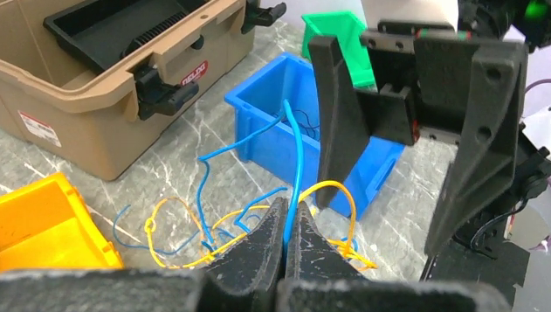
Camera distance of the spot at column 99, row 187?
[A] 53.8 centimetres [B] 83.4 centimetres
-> A
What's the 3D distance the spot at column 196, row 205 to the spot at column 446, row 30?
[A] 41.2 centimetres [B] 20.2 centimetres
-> A
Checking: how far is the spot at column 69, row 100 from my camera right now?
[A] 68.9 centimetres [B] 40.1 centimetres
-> B
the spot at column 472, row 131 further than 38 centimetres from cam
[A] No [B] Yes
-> A
